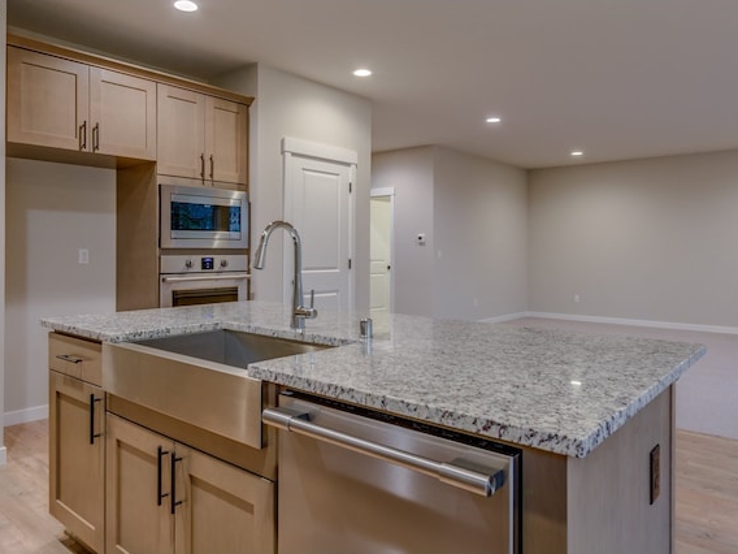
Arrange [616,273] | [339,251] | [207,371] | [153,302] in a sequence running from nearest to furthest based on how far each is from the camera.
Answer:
[207,371] → [153,302] → [339,251] → [616,273]

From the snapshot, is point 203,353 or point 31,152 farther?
point 31,152

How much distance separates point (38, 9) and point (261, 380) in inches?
128

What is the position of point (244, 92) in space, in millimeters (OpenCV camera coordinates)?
(-979, -1448, 4261)

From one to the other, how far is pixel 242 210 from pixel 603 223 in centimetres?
663

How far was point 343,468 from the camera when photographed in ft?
3.61

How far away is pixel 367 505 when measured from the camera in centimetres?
107

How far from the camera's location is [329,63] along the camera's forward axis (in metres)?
4.15

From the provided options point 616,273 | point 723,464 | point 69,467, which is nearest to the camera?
point 69,467

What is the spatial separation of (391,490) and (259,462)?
416 mm

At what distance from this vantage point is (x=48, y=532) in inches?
86.7

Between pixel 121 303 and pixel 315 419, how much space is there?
335 cm

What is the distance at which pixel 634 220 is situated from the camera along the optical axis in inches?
333

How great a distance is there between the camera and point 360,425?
104cm

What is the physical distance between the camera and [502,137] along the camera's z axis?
22.4ft

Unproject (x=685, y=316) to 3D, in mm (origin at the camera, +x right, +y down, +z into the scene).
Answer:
(4637, 582, 8076)

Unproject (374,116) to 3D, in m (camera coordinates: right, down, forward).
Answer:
(0.06, -1.70, 5.75)

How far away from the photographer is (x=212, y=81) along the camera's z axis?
4589mm

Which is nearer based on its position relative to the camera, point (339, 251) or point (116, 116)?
point (116, 116)

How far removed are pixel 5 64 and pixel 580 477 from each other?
340 cm

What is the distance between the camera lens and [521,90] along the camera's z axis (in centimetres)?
489

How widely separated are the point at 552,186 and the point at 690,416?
602 cm
